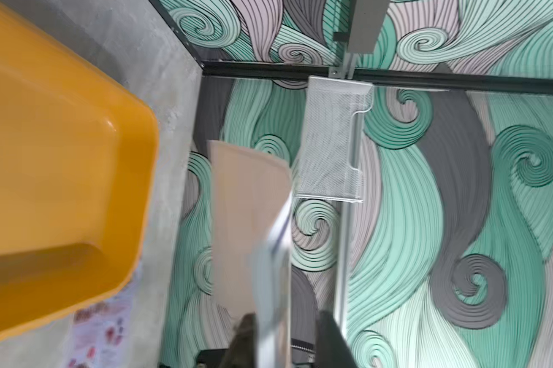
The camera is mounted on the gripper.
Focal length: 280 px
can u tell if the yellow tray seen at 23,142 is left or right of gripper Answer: left
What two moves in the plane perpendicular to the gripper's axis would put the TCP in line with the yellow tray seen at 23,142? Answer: Left by 286 millimeters, down by 34 millimeters.
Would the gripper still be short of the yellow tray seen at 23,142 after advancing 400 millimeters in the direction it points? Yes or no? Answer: No.
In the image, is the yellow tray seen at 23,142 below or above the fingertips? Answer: Above.
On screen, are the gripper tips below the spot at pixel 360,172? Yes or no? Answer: Yes.
